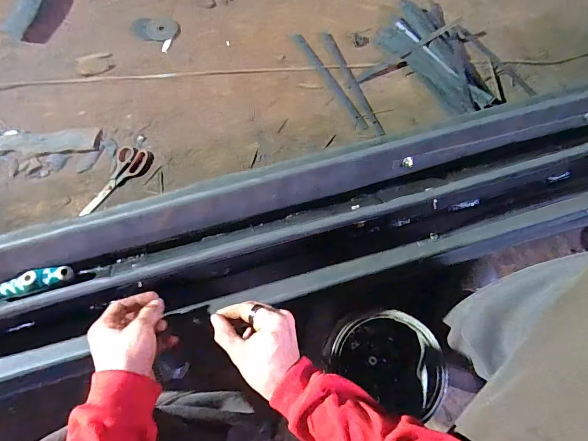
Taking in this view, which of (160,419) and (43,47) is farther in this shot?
(43,47)

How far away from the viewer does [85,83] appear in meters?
0.909

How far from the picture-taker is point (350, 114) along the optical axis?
0.884m

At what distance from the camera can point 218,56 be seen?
93.2 centimetres

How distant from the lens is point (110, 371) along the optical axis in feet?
1.086

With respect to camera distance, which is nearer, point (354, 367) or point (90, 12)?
point (354, 367)

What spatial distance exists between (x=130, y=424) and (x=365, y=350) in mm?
475

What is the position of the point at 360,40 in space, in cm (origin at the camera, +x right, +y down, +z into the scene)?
(17.8, -48.2, 95.2)

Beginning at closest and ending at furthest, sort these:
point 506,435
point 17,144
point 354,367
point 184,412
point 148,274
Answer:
point 506,435 → point 148,274 → point 184,412 → point 354,367 → point 17,144

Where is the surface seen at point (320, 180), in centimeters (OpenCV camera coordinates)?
(3.6, -5.6, 49.0)

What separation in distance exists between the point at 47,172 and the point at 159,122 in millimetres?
287

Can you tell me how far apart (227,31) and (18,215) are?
68.7 cm

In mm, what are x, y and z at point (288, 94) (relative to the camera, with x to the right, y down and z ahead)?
(-13, -315, 893)

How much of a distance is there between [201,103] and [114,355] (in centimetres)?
66.2

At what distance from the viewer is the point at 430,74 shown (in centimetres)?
88.4

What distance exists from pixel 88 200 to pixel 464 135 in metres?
0.787

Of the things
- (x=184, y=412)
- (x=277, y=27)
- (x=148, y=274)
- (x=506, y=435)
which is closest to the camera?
(x=506, y=435)

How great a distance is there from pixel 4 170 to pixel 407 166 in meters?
0.912

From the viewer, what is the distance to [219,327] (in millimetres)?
390

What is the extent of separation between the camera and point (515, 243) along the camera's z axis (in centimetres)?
57.2

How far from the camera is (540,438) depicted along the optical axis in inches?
11.78

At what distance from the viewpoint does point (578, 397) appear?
286 millimetres
